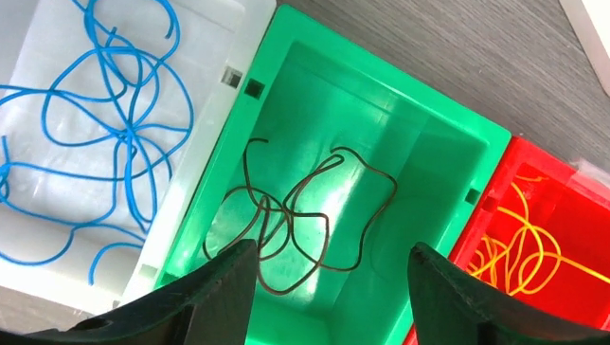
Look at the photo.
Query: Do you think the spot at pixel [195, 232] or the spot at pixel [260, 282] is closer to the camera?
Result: The spot at pixel [195, 232], it seems.
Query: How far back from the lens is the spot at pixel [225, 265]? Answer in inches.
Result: Looks like 4.5 inches.
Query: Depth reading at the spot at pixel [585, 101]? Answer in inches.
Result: Estimated at 10.7 inches.
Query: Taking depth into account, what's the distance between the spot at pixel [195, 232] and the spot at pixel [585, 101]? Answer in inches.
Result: Looks like 10.6 inches.
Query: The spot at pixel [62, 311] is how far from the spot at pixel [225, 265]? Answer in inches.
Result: Somewhere around 7.7 inches.
